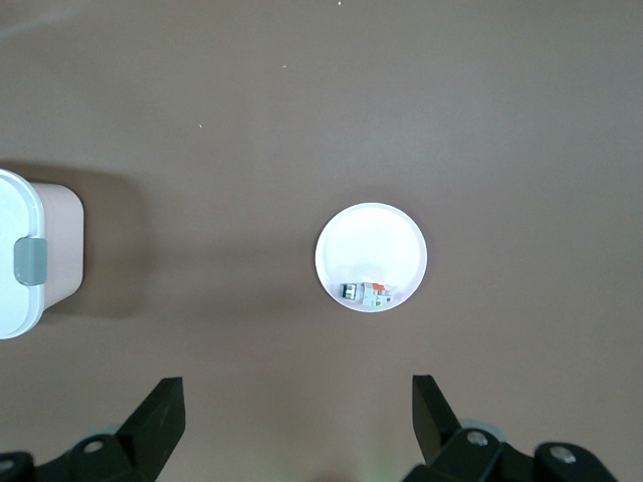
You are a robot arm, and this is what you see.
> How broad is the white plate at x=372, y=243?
Approximately 18.6 cm.
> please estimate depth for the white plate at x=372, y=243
Its depth is about 65.8 cm.
